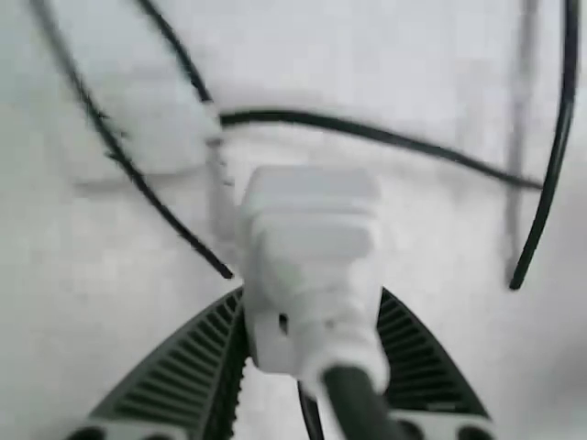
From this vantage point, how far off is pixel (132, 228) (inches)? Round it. 7 in.
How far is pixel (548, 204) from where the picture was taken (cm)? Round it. Pixel (548, 204) sits about 17 cm away.
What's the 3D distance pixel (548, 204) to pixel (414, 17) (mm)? It's about 90 mm.
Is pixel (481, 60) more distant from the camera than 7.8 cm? Yes
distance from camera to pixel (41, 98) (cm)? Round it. Pixel (41, 98) sits about 15 cm away.
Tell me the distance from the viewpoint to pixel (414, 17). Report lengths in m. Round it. About 0.14 m.
